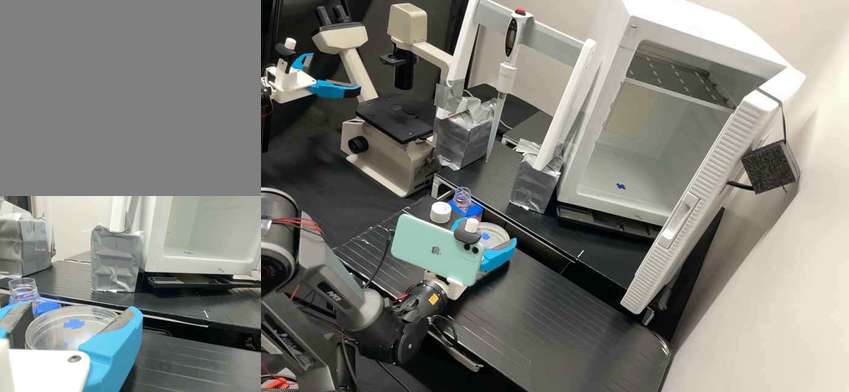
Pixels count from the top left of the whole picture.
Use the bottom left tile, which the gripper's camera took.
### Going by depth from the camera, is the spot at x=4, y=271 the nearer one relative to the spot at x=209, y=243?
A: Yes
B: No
A: Yes

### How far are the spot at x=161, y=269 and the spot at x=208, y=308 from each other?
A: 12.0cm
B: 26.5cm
A: 12.0cm

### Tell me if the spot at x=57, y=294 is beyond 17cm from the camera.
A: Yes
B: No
A: Yes

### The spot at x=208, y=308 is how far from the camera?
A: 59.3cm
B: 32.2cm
B: 32.2cm

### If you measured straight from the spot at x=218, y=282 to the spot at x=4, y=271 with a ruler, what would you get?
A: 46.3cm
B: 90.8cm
A: 46.3cm

